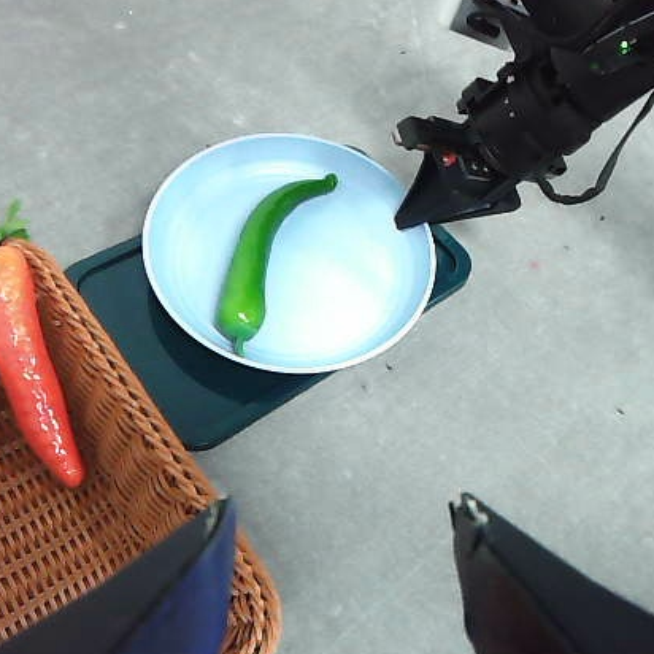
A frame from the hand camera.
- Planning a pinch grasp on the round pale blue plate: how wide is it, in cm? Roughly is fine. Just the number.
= 20
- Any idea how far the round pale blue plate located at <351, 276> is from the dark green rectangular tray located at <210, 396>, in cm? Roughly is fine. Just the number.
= 14
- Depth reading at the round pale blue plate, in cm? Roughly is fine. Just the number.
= 53
